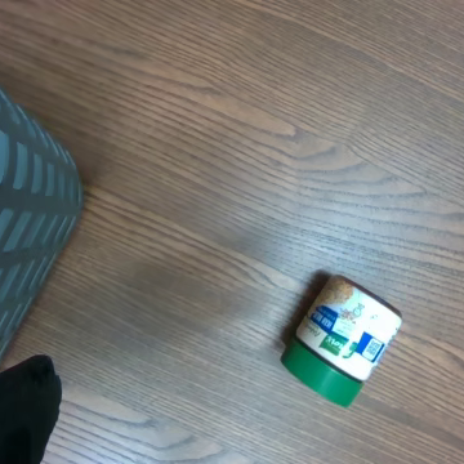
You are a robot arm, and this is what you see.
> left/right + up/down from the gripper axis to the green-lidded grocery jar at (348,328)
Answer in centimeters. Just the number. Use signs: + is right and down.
[6.3, 12.7]
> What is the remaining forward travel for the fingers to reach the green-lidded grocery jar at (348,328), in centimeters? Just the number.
17.6
